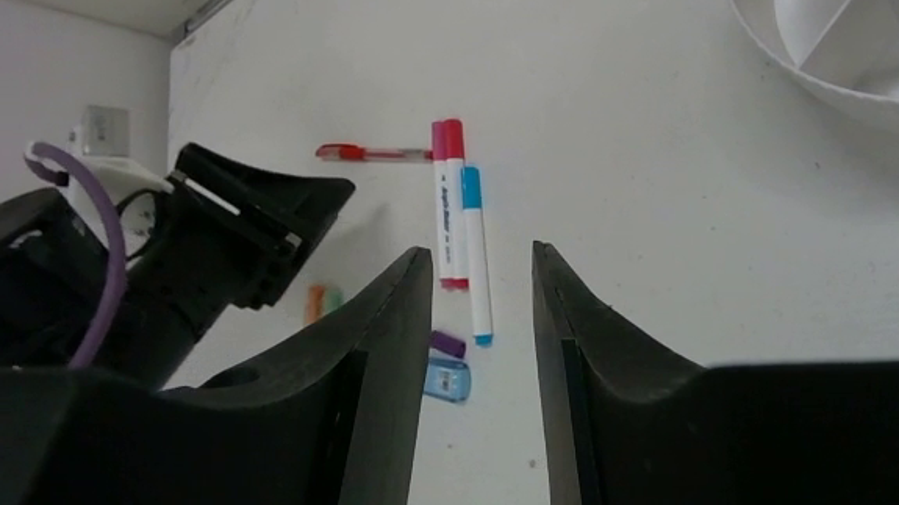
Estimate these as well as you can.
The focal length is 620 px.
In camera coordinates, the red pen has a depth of 53.4 centimetres.
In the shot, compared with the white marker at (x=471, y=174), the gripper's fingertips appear lower.
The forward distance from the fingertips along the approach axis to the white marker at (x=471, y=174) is 20.1 centimetres.
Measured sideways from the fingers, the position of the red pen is 13.6 centimetres to the left.
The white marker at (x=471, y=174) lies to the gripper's left.
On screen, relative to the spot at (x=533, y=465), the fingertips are higher.
